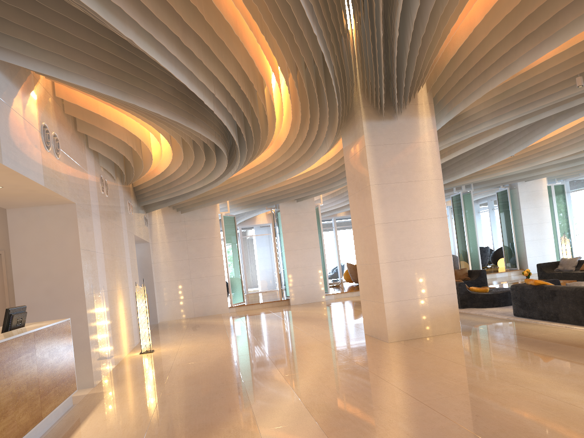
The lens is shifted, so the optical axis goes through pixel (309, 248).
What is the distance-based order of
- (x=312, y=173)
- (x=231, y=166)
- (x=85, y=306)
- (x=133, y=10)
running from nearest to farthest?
(x=133, y=10) → (x=85, y=306) → (x=231, y=166) → (x=312, y=173)

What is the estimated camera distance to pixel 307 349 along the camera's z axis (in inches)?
323

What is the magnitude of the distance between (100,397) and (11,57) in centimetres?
404

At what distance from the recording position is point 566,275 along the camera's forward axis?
1379cm

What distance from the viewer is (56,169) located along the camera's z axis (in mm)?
6337

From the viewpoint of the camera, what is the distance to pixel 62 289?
706 centimetres

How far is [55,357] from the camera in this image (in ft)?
18.1

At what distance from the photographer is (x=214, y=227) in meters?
17.2

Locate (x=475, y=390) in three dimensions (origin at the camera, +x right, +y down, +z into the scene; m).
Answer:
(1.58, 1.36, 4.82)

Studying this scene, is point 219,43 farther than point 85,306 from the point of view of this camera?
No

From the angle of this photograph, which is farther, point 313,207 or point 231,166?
point 313,207

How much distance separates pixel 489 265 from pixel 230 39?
2148 centimetres

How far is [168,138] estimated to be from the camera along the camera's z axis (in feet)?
31.2

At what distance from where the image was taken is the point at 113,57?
549 cm

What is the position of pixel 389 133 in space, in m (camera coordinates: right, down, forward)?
(1.28, -1.84, 8.10)

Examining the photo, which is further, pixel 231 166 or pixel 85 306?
pixel 231 166

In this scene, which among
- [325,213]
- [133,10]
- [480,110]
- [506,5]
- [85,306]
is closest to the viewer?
[133,10]

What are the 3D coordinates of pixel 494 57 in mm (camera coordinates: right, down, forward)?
(2354, -2426, 6427)

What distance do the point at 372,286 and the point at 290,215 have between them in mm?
9364

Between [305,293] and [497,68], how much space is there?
1178 cm

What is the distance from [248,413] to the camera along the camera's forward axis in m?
4.94

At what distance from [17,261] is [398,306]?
219 inches

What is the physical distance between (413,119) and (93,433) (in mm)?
6348
